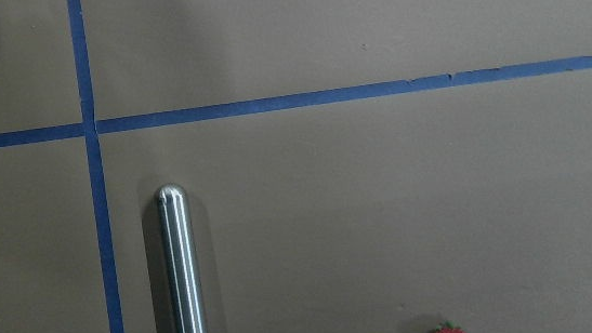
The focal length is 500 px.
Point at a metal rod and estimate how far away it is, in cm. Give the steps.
Location: (172, 199)
Edge pixels: (171, 285), (198, 281)
Apparent size = √((198 − 171)² + (285 − 281)²) = 27 px
True size ≈ 1.9 cm
Distance from the camera = focal length × true size / apparent size = 500 × 1.9 / 27 = 35.2 cm
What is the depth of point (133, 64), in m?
0.363
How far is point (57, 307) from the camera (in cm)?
35.8
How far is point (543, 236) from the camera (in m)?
0.367
